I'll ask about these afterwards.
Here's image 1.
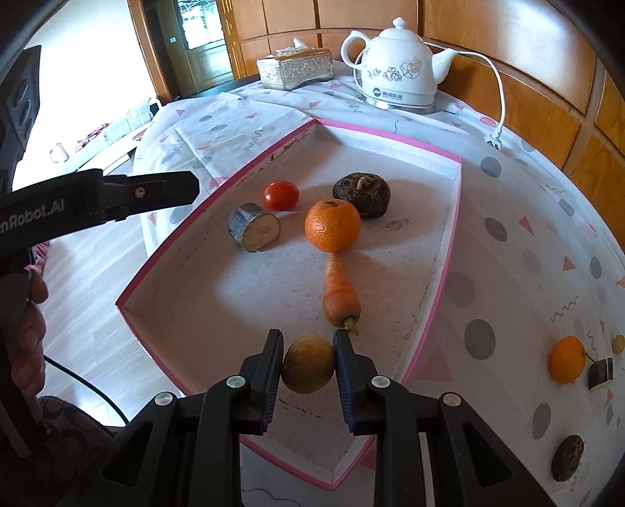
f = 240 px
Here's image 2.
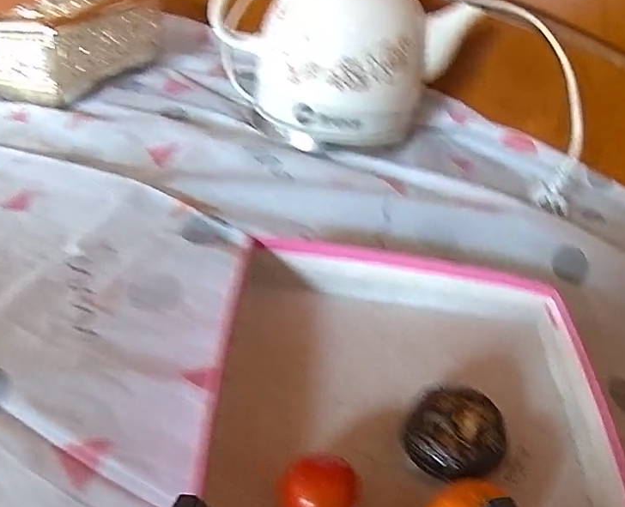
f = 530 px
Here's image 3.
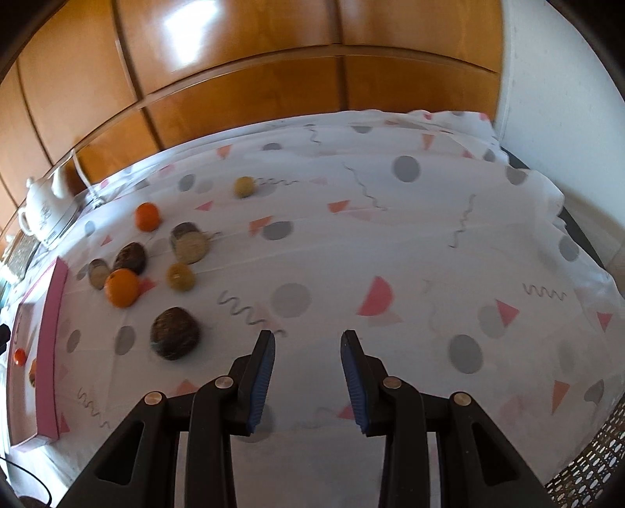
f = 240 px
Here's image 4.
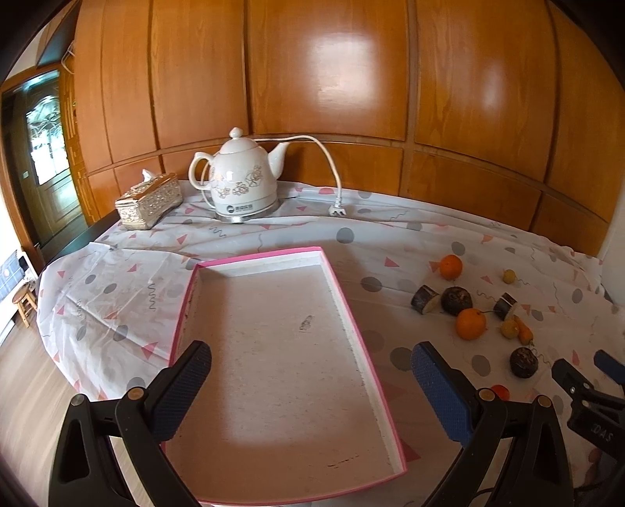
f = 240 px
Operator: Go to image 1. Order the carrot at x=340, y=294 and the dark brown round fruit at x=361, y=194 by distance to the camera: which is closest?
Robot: The carrot
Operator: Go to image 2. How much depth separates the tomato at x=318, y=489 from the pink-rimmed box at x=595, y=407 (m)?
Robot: 0.051 metres
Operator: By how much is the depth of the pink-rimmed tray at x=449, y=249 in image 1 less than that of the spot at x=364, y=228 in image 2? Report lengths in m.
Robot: 0.225 metres
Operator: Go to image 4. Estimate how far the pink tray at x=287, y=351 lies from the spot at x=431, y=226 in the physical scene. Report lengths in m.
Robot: 0.345 metres
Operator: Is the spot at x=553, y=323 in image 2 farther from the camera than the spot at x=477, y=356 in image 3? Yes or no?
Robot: Yes
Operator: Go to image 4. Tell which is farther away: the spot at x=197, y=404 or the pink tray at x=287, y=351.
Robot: The pink tray at x=287, y=351
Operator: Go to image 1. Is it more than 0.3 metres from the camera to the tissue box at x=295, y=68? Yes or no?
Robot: Yes
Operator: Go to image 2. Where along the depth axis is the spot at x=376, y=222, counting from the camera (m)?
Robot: 0.364 metres
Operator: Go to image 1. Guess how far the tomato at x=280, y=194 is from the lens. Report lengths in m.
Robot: 0.189 metres
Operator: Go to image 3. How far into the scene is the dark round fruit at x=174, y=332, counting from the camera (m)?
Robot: 0.151 metres
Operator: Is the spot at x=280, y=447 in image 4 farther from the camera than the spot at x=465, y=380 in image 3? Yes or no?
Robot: Yes
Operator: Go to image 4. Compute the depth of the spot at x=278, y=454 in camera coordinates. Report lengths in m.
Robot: 0.155 metres
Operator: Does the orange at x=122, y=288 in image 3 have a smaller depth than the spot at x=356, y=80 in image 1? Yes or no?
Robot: Yes
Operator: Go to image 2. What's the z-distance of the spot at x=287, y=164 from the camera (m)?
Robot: 0.405 metres
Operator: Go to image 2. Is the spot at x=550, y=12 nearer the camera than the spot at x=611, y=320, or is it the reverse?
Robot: The spot at x=611, y=320
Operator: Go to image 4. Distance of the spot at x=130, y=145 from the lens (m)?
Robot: 0.624 metres
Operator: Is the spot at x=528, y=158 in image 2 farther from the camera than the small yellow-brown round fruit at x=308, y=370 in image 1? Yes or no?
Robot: Yes
